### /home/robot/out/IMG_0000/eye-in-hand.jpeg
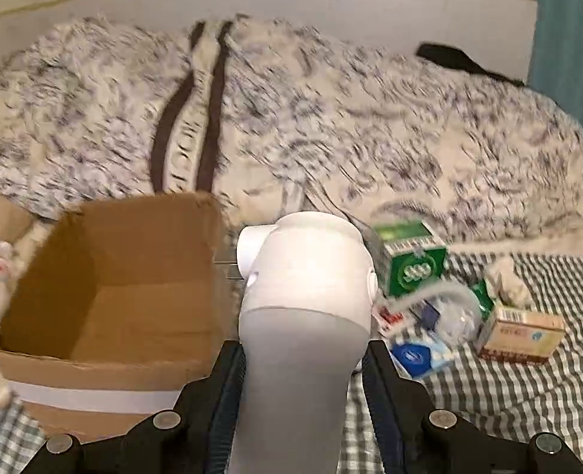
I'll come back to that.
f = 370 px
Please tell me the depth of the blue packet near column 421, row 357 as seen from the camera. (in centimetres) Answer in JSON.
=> {"estimate_cm": 39.5}
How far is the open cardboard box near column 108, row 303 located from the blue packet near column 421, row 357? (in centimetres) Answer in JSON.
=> {"estimate_cm": 43.2}
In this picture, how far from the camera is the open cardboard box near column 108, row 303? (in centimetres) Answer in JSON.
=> {"estimate_cm": 48.4}
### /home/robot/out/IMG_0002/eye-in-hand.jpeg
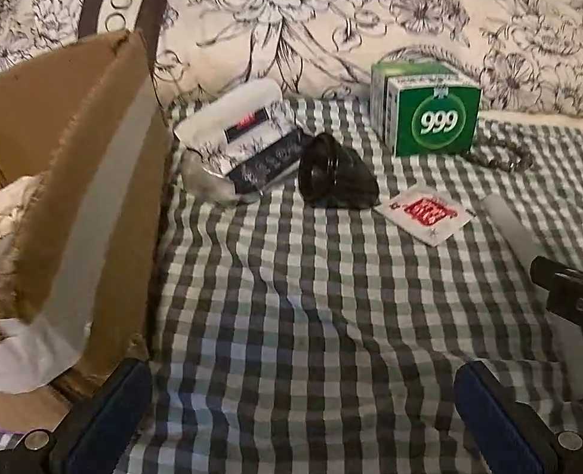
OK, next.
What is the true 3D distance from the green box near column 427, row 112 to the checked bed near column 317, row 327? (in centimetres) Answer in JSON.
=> {"estimate_cm": 21.9}
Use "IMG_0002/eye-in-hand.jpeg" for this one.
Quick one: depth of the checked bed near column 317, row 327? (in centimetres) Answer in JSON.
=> {"estimate_cm": 21.8}
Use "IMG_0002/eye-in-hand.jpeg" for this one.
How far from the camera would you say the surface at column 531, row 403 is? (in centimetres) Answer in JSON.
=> {"estimate_cm": 16.2}
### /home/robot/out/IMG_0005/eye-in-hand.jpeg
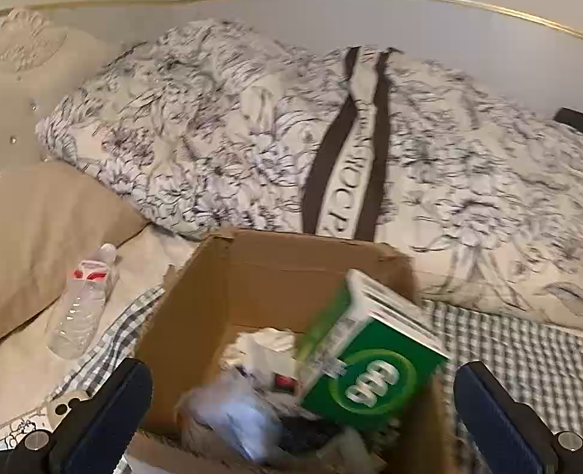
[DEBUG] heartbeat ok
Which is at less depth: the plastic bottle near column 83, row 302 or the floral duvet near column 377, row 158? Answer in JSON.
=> {"estimate": "plastic bottle"}
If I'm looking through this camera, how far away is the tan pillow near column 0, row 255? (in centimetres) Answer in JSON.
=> {"estimate_cm": 41.8}
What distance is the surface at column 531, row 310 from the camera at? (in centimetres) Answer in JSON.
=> {"estimate_cm": 45.7}
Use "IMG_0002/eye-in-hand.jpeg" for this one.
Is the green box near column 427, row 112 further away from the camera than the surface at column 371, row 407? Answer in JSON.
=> {"estimate": true}
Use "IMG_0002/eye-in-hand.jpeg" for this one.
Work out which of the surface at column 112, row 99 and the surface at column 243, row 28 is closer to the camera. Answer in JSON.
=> {"estimate": "surface at column 112, row 99"}
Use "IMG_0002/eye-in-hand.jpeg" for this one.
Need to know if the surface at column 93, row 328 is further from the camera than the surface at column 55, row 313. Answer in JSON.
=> {"estimate": true}
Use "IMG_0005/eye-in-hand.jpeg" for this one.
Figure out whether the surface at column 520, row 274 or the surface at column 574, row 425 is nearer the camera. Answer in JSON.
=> {"estimate": "surface at column 574, row 425"}
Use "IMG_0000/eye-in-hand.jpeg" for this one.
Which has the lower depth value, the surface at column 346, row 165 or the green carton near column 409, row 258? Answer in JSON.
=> {"estimate": "green carton near column 409, row 258"}
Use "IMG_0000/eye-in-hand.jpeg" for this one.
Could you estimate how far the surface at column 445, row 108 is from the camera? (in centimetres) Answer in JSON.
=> {"estimate_cm": 69.2}
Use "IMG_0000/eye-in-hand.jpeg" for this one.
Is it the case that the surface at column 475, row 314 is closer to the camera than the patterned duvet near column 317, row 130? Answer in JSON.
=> {"estimate": true}
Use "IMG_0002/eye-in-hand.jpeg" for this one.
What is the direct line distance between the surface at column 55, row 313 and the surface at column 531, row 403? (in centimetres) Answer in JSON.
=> {"estimate_cm": 23.5}
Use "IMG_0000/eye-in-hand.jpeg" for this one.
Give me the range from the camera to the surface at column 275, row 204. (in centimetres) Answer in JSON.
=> {"estimate_cm": 57.8}
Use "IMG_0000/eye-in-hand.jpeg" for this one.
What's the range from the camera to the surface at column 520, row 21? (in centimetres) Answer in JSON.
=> {"estimate_cm": 94.6}
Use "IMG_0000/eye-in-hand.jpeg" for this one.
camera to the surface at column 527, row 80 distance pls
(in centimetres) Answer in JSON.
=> {"estimate_cm": 106.2}
